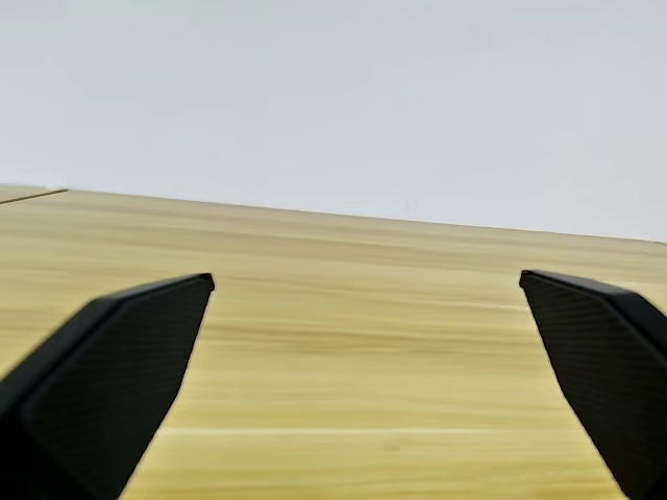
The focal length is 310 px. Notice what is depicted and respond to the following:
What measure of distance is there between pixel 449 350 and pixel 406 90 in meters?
0.505

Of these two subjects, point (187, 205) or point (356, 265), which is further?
point (187, 205)

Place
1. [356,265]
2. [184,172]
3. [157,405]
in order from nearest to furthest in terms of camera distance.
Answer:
[157,405], [356,265], [184,172]

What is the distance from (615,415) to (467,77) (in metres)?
0.691

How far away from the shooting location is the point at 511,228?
74.8 cm

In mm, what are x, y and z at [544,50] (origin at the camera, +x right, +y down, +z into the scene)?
(392, -418, 599)

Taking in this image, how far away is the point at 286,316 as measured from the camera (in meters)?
0.322

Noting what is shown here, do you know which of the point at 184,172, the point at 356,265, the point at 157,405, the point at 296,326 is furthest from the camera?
the point at 184,172

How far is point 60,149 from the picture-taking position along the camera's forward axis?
60.4cm

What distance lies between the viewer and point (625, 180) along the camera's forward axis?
0.707m

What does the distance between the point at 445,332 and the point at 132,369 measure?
0.309m

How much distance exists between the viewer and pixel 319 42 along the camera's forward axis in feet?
1.807

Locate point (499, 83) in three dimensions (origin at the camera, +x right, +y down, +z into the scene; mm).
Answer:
(310, -359, 611)

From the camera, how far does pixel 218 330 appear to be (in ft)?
0.947

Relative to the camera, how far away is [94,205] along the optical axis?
0.594 meters

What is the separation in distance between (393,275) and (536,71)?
0.523 m

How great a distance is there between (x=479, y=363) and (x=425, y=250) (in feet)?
1.006

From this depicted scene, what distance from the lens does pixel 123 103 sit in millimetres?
569

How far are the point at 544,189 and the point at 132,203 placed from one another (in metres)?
0.868

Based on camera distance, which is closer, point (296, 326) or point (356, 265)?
point (296, 326)

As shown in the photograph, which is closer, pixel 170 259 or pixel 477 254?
pixel 170 259

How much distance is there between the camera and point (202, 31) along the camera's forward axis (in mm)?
538

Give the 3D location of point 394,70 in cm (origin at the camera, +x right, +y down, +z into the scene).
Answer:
(10.1, -36.3, 57.6)
